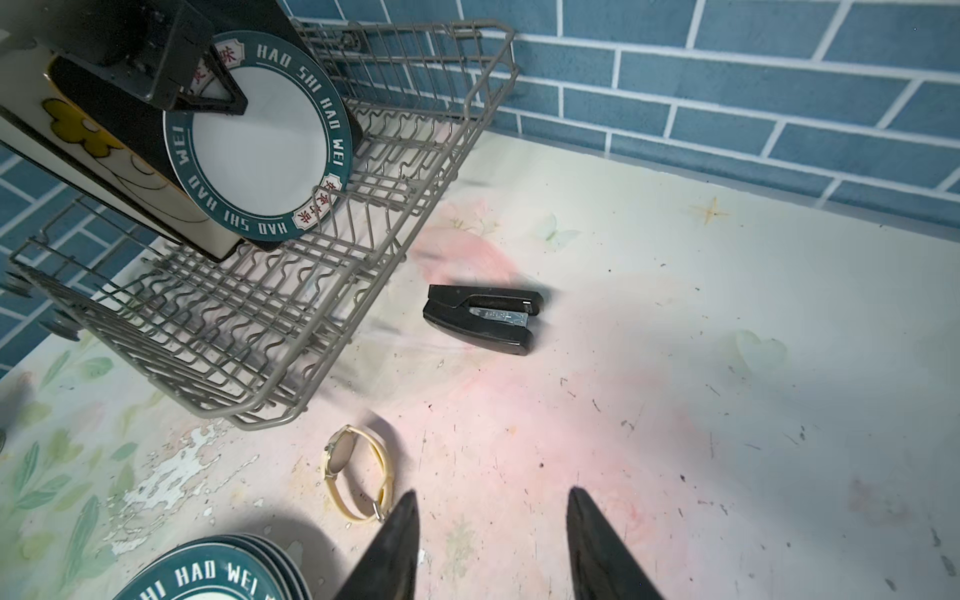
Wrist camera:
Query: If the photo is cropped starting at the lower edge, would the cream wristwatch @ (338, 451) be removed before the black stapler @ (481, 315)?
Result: yes
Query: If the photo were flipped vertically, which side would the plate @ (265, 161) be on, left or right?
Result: left
